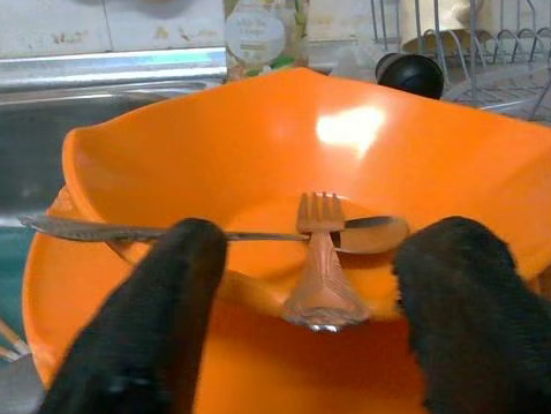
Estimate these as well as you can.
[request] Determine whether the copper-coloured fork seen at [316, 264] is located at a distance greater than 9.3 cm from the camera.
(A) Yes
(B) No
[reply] (A)
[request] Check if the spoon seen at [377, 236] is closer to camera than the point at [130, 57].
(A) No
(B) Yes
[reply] (B)
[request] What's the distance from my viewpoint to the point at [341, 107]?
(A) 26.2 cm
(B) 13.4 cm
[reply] (A)
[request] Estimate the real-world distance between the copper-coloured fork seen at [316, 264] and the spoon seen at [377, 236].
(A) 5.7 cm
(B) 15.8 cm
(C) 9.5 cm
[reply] (A)
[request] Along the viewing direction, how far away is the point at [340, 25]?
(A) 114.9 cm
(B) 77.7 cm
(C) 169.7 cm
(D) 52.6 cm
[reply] (D)
